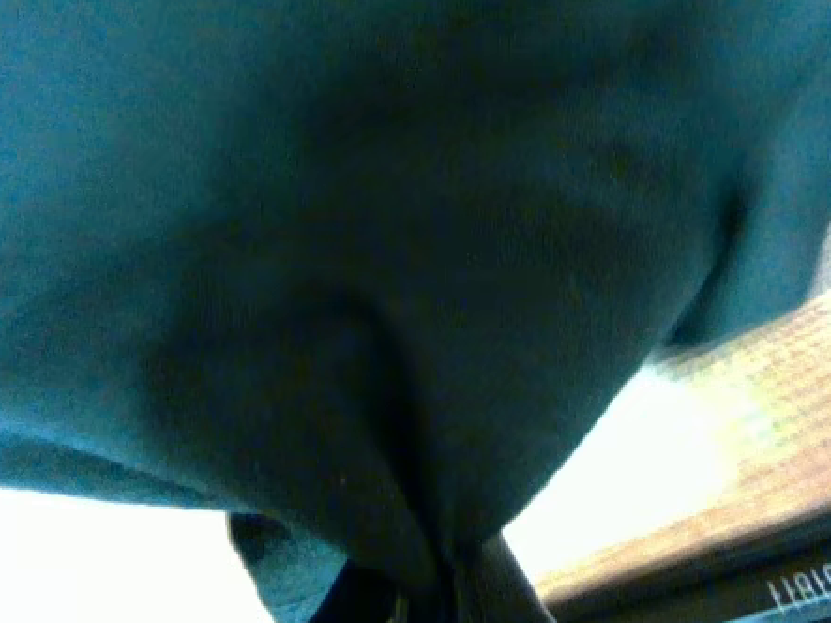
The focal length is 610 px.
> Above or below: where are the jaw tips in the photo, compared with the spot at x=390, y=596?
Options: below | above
above
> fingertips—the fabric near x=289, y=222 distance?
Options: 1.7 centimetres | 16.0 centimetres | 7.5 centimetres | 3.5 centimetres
7.5 centimetres
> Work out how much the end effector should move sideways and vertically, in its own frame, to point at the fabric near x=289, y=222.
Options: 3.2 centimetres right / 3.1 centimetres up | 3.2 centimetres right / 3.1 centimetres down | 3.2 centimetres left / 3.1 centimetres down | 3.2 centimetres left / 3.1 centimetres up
3.2 centimetres left / 3.1 centimetres up
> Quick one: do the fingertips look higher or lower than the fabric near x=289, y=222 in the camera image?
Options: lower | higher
lower
